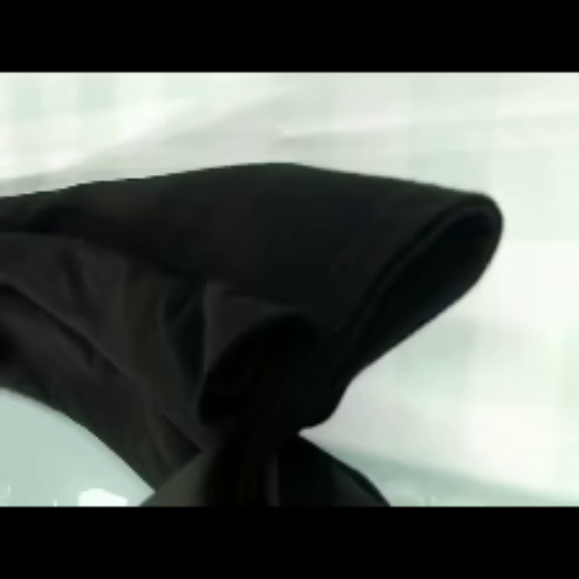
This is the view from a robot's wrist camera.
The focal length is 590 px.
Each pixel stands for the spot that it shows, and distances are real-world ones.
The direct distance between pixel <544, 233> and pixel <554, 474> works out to 0.114 meters.
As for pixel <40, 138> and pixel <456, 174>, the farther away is pixel <40, 138>.
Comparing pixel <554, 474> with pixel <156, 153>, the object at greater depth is pixel <156, 153>.
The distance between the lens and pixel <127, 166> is 0.388 meters.
